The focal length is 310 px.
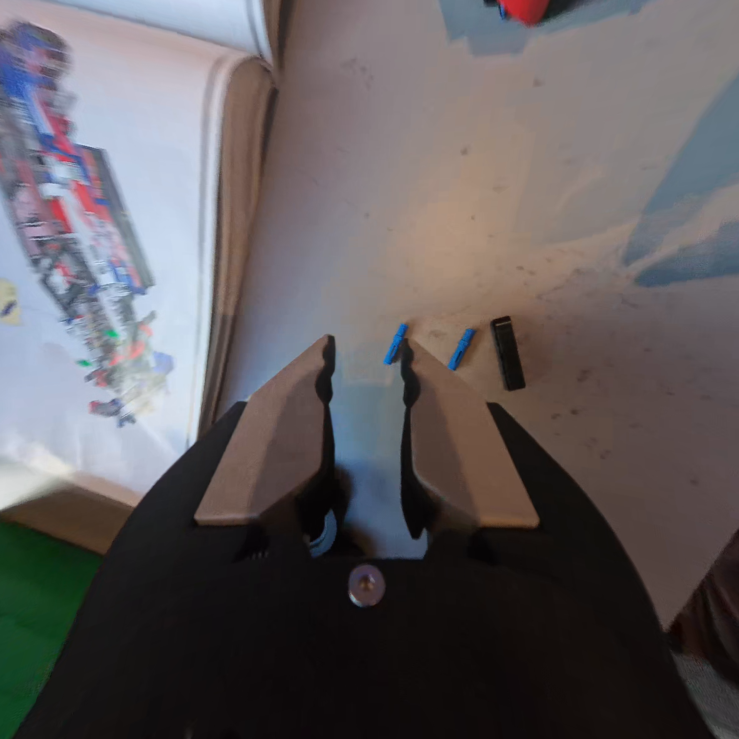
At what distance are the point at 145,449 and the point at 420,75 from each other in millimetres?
256

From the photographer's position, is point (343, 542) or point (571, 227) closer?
point (571, 227)

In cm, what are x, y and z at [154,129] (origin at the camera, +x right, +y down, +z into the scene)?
(-9.5, -10.6, 13.7)

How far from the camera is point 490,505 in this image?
6.6cm

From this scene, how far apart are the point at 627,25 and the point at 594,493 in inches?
9.00

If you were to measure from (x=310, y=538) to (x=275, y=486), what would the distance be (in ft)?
0.415

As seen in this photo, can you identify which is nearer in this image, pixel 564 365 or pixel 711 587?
pixel 564 365

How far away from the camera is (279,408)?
92 mm

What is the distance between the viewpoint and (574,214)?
0.156m

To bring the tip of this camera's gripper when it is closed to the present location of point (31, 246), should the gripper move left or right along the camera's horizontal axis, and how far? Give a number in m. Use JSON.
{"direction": "left", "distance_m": 0.189}

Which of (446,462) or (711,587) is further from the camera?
(711,587)

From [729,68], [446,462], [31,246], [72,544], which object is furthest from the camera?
[72,544]

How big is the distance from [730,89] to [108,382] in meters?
0.351

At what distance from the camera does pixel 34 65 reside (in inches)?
5.49

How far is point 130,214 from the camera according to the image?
0.152m

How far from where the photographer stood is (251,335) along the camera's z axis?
0.185 meters

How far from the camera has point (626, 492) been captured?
0.169 m

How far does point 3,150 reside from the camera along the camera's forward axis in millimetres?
156

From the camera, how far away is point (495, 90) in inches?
6.02

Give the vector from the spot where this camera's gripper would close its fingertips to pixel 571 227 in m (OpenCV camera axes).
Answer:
(0.102, -0.057, 0.005)

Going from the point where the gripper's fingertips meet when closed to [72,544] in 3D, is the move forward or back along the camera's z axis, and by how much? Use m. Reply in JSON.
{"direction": "forward", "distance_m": 0.065}

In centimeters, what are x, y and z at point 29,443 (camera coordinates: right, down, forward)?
(-22.3, 4.9, 20.4)

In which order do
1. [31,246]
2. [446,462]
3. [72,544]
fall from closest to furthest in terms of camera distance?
[446,462] < [31,246] < [72,544]

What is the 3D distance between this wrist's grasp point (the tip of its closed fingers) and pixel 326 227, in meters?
0.071

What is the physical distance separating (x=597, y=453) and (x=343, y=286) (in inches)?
6.56

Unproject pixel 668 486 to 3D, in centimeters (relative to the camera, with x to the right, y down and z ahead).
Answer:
(16.0, 6.3, 16.5)

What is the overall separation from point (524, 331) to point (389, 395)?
0.264 feet
